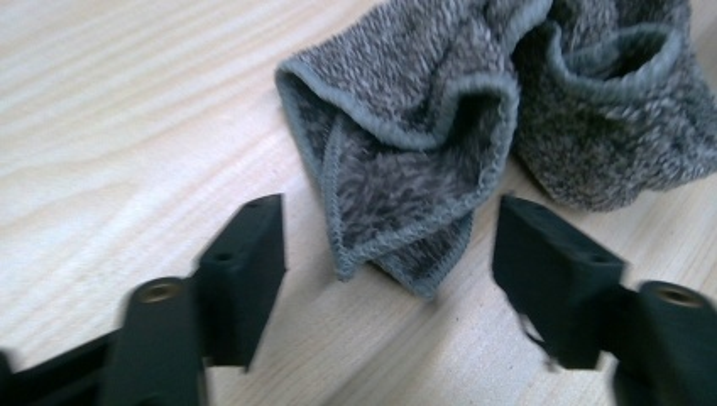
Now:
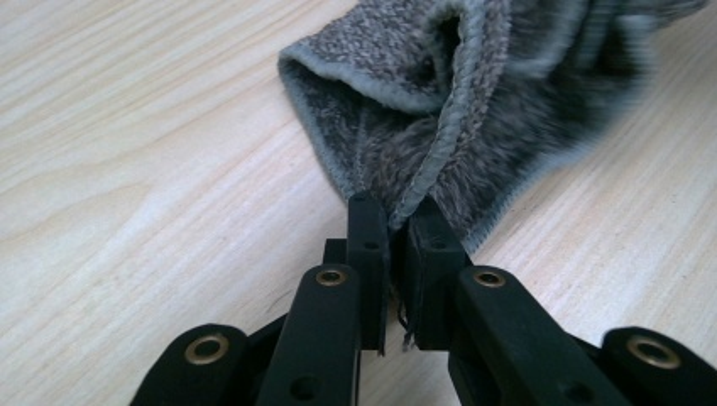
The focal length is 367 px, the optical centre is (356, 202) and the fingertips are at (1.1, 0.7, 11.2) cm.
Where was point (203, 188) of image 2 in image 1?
[189, 190]
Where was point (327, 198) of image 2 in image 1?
[308, 205]
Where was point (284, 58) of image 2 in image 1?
[284, 70]
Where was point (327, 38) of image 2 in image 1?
[328, 59]
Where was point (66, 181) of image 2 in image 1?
[50, 178]
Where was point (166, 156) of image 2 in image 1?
[152, 157]
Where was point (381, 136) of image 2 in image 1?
[362, 153]
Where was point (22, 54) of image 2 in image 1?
[5, 48]
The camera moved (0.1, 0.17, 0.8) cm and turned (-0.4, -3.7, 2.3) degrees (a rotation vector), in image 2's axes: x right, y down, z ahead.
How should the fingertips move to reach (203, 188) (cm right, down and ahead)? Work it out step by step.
Same point in image 1: (189, 190)
Lens distortion: small
Corrected for the turn = (189, 190) rotated by (0.4, 3.7, -2.3) degrees = (216, 194)
Shift in x = 216 - 203 = 13 px
Pixels from centre = 216 - 356 = -140 px
Depth = (focal length * move right - pixels from centre * move ahead) / shift = (367 * 0.1 - (-140) * 0.8) / 13 = (36.7 - (-112)) / 13 = 148.7 / 13 = 11.4 cm
Right of the camera = (x - centre x) * depth / focal length = (203 - 356) * 11.4 / 367 = -4.8 cm
Down from the camera = (y - centre y) * depth / focal length = (188 - 202) * 11.4 / 367 = -0.4 cm
From the fingertips = (right, down, depth) - fingertips = (-4.8, -0.4, 11.4) - (1.1, 0.7, 11.2) = (-5.9, -1.1, 0.2) cm
Between the fingers? no
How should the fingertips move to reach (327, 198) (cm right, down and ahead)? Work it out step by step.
Same point in image 1: (308, 205)
Lens distortion: small
Corrected for the turn = (308, 205) rotated by (0.4, 3.7, -2.3) degrees = (332, 204)
Shift in y = 204 - 198 = 6 px, too small to triangulate
Depth: about 11.7 cm
Right of the camera = (x - centre x) * depth / focal length = (327 - 356) * 11.7 / 367 = -0.9 cm
Down from the camera = (y - centre y) * depth / focal length = (198 - 202) * 11.7 / 367 = -0.1 cm
From the fingertips = (right, down, depth) - fingertips = (-0.9, -0.1, 11.7) - (1.1, 0.7, 11.2) = (-2.0, -0.8, 0.5) cm
Between the fingers? maybe
